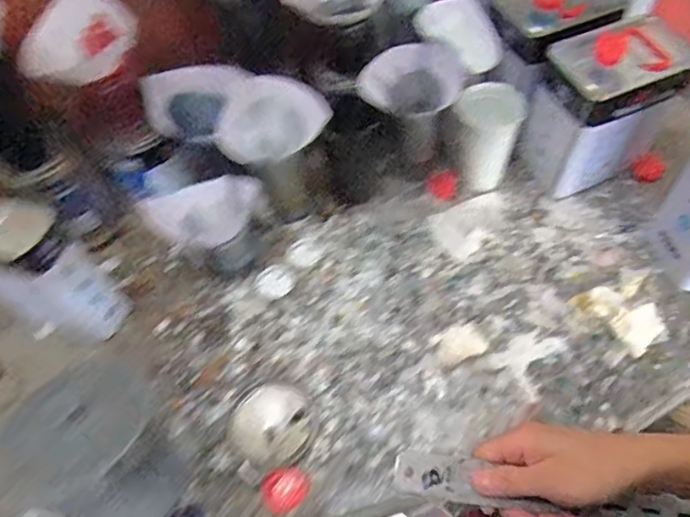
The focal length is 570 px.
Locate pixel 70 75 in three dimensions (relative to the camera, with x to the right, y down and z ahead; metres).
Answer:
(-0.302, -0.204, 0.678)

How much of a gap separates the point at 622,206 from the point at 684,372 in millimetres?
266

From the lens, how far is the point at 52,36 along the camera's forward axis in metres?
0.666

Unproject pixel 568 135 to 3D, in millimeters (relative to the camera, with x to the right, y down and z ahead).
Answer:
(295, -162, 723)

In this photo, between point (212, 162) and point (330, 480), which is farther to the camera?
point (212, 162)

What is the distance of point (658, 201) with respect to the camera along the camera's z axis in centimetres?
80.6

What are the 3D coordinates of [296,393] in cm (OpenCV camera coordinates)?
(-5.2, 15.0, 64.3)

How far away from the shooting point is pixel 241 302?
0.734 metres

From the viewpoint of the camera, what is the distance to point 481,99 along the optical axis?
723 millimetres

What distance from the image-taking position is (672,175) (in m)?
0.795

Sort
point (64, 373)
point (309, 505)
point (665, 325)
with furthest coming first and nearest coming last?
point (64, 373) → point (665, 325) → point (309, 505)

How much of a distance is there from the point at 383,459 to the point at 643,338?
1.104ft

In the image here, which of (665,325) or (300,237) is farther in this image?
(300,237)

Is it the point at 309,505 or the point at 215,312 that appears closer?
the point at 309,505

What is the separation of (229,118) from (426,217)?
280 millimetres

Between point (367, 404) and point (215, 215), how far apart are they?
29.7cm

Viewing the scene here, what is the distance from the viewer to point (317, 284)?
75.1cm

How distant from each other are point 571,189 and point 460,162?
16.7cm

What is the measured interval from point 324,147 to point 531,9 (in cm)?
33.2

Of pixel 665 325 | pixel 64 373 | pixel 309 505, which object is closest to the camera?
pixel 309 505

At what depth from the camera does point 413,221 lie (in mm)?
797

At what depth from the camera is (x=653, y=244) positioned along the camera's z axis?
2.393 feet

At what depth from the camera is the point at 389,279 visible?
73.3 centimetres
